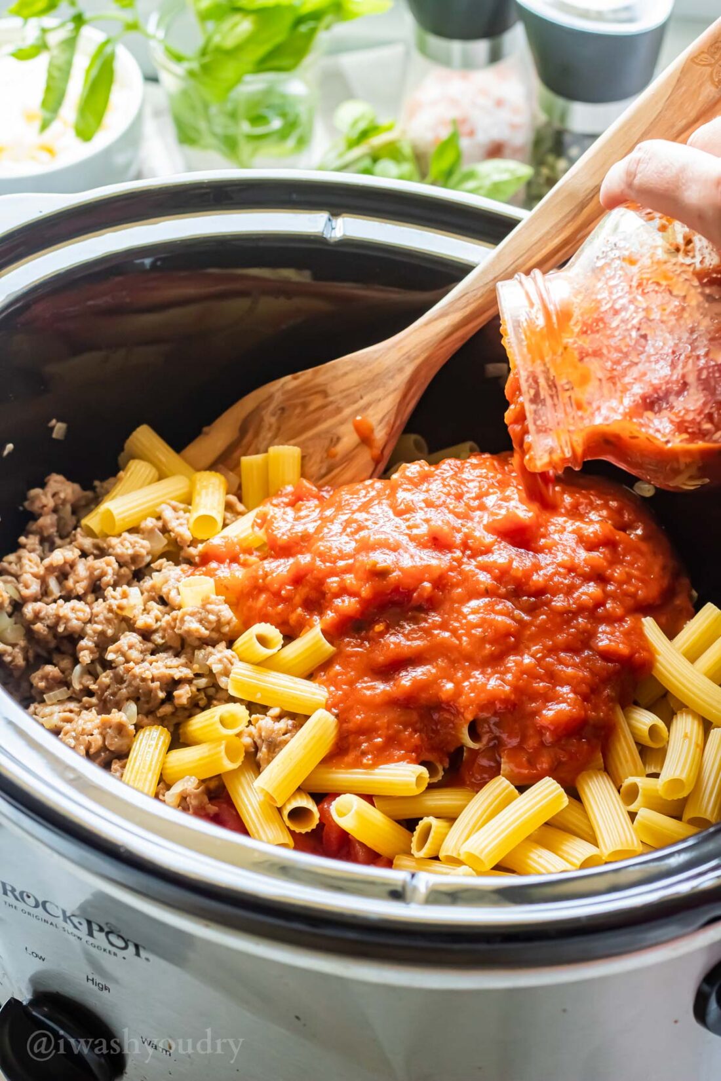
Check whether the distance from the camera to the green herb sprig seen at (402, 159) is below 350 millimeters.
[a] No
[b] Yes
[a]
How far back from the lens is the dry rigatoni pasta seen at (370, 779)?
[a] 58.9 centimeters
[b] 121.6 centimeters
[a]
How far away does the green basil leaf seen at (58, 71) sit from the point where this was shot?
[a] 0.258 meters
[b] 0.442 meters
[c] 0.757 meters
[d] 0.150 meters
[c]
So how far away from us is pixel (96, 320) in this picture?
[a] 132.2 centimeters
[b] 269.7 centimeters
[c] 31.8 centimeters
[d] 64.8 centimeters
[d]
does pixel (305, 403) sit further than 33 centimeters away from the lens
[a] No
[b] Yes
[b]
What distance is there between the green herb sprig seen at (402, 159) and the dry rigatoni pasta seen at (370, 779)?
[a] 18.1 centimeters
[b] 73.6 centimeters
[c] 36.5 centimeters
[c]
